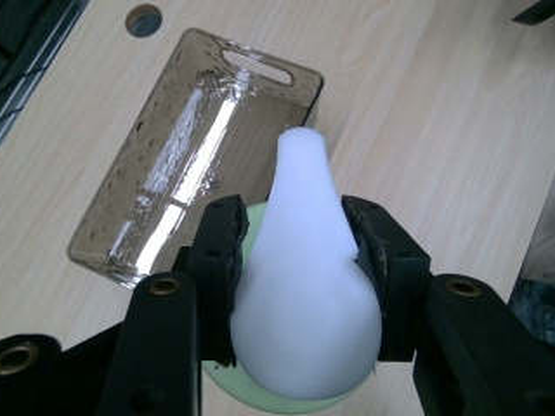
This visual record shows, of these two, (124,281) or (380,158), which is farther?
(380,158)

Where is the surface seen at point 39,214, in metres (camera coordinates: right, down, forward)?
(-0.284, 0.007, 0.432)

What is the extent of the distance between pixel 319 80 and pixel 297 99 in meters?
0.063

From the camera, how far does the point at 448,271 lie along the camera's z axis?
40.1 cm

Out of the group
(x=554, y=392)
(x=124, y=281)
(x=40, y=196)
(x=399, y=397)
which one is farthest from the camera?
(x=40, y=196)

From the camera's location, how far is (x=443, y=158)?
42.4 cm

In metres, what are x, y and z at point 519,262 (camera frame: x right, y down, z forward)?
(0.249, 0.056, 0.399)

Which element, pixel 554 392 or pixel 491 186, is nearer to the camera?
pixel 554 392

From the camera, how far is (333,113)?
43.9cm

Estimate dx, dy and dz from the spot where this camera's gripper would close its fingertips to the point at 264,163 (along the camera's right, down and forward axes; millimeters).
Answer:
(-19, -58, 317)

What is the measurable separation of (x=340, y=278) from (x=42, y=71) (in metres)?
1.407

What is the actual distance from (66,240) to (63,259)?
0.022 meters

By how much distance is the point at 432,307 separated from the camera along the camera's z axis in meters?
0.070

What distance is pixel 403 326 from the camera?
0.081 metres

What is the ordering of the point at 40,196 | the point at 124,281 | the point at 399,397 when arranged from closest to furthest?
the point at 124,281
the point at 399,397
the point at 40,196

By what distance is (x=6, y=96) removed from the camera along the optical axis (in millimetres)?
1167

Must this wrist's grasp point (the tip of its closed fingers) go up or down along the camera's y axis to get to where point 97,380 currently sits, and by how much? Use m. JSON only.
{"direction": "down", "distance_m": 0.022}

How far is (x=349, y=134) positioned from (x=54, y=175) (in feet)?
1.163

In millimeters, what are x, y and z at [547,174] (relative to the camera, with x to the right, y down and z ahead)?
(289, -36, 417)

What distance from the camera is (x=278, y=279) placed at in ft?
0.281

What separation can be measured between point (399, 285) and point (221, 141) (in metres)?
0.383

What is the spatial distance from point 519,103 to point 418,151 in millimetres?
127

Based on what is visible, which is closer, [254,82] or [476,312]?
[476,312]

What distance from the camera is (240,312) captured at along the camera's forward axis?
0.083 metres

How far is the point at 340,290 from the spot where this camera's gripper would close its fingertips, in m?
0.035

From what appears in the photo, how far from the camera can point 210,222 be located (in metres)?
0.093

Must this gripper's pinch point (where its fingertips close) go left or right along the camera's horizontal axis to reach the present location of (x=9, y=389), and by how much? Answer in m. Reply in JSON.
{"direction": "left", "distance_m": 0.040}
